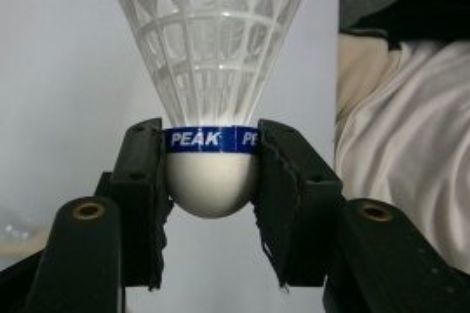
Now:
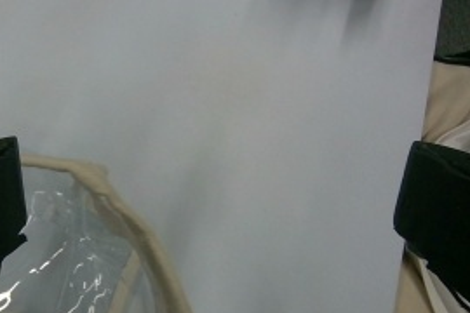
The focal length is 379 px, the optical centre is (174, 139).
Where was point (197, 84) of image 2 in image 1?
[132, 97]
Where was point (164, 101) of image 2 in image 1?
[103, 119]
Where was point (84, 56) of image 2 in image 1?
[14, 84]
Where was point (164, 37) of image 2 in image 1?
[91, 53]
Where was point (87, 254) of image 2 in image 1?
hidden
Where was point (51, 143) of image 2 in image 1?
out of view
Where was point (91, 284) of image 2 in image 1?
hidden
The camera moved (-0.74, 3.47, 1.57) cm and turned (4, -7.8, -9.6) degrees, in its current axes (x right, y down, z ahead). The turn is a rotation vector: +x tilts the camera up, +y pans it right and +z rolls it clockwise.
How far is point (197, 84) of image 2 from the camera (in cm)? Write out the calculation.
In image 1: (132, 97)
Lens distortion: small
With the camera's turn undone = (132, 97) rotated by (-4, 7.8, 9.6) degrees = (189, 122)
Shift in y = 122 - 84 = 38 px
Pixels from centre = 122 - 139 = -17 px
Depth = (focal length * move down - pixels from centre * move ahead) / shift = (379 * 3.47 - (-17) * 1.57) / 38 = (1315.13 - (-26.69)) / 38 = 1341.82 / 38 = 35.3 cm
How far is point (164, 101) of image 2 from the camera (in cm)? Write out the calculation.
In image 1: (103, 119)
Lens distortion: small
With the camera's turn undone = (103, 119) rotated by (-4, 7.8, 9.6) degrees = (157, 138)
Shift in y = 138 - 101 = 37 px
Pixels from centre = 138 - 139 = -1 px
Depth = (focal length * move down - pixels from centre * move ahead) / shift = (379 * 3.47 - (-1) * 1.57) / 37 = (1315.13 - (-1.57)) / 37 = 1316.7 / 37 = 35.6 cm
